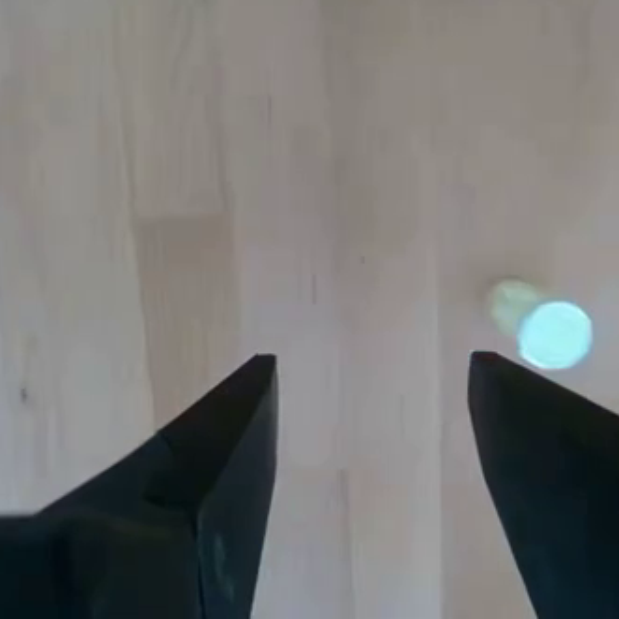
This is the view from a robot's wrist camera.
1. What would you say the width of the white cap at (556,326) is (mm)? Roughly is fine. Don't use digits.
Twenty-six millimetres
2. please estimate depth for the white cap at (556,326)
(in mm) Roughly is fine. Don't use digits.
Two hundred twenty-two millimetres
